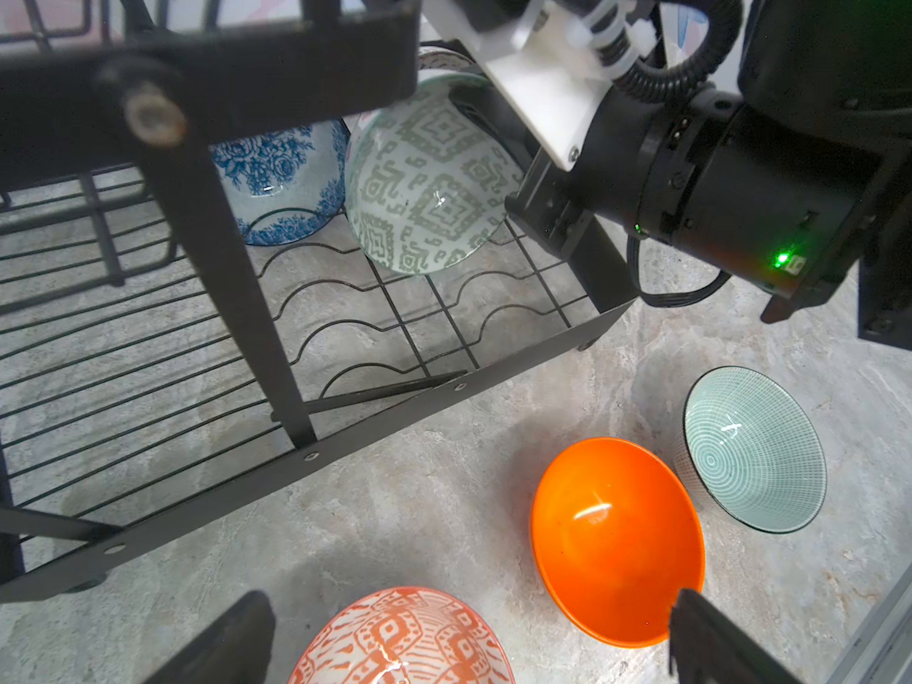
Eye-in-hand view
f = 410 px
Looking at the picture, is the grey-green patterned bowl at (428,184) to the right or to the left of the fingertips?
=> Left
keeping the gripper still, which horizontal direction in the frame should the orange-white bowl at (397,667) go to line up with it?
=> Right
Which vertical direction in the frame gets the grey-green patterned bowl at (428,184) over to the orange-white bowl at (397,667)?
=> Down
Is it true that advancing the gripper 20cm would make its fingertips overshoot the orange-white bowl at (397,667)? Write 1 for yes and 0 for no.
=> 1
